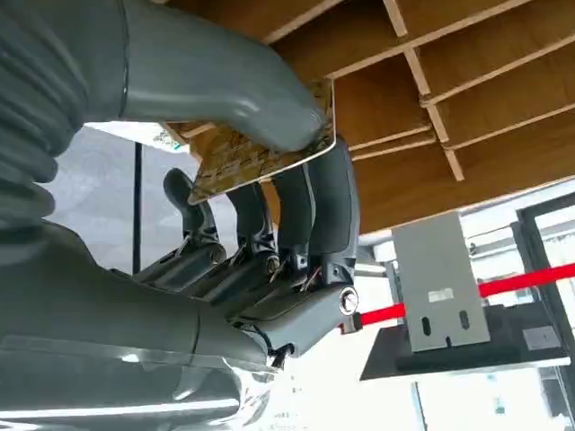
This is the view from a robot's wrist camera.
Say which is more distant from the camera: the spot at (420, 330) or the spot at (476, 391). the spot at (476, 391)
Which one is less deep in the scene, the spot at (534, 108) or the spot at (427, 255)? the spot at (534, 108)
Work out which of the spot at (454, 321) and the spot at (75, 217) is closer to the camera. the spot at (454, 321)
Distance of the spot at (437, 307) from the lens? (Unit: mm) 992 mm
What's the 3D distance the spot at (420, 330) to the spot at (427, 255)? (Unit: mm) 205 mm
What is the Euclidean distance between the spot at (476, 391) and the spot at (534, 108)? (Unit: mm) 3767 mm
